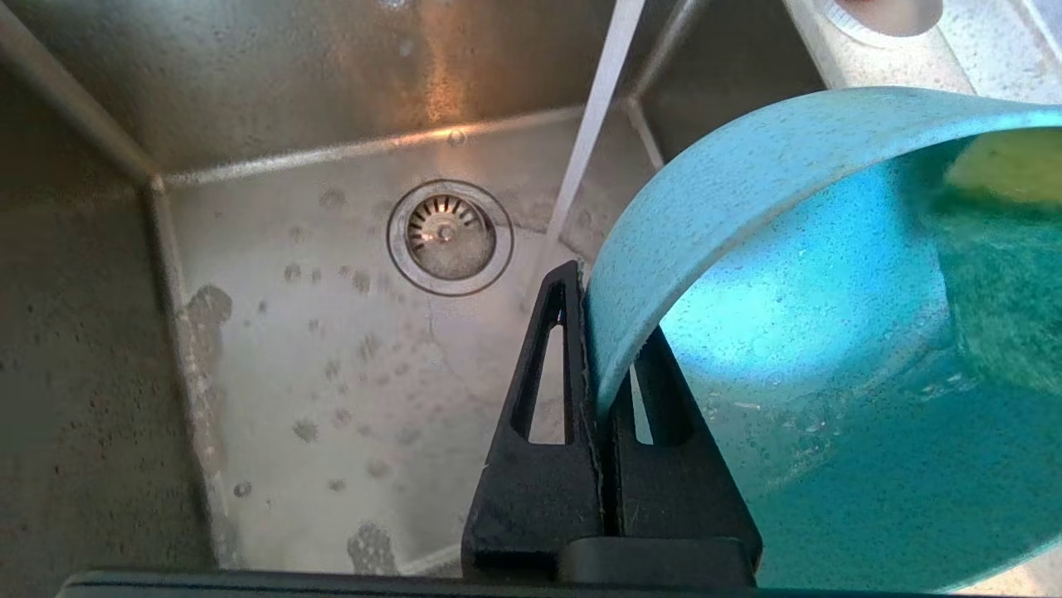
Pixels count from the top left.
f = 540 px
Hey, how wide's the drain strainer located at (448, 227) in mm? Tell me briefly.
About 123 millimeters.
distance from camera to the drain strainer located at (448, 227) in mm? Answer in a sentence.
It's 542 millimeters away.
